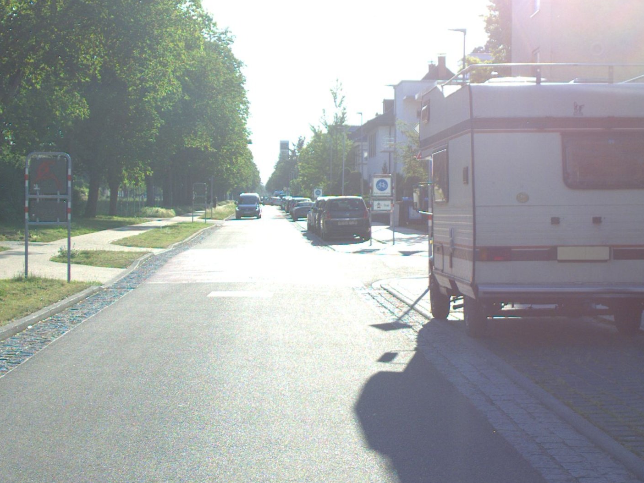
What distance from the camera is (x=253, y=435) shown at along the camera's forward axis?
32.9ft

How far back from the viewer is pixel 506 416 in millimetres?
11394

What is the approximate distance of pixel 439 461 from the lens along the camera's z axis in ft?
30.6

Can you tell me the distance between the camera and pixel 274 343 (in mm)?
16042

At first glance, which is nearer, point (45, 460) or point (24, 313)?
point (45, 460)

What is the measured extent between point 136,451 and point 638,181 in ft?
23.9

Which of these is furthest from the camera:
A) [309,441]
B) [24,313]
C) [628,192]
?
[24,313]

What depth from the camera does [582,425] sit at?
425 inches

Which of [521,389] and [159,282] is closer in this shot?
[521,389]

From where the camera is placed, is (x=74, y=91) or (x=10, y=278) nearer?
(x=10, y=278)

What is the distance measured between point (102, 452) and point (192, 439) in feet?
2.23

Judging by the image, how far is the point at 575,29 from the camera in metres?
52.4

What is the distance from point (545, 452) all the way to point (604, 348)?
19.7 ft

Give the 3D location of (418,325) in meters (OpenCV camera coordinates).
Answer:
(1.18, 1.02, 19.25)

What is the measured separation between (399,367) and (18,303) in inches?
347

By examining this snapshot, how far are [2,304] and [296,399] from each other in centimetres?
995

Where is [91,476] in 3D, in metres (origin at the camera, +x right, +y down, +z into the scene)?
(-1.27, 1.29, 8.69)

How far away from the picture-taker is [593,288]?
15239 mm

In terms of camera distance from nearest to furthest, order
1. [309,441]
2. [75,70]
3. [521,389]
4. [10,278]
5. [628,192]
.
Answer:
[309,441], [521,389], [628,192], [10,278], [75,70]

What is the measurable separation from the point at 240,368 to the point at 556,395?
2895 mm

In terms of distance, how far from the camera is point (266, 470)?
29.1 feet

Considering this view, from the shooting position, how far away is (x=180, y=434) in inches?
393

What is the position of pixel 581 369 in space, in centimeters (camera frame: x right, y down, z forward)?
(232, 113, 1408)
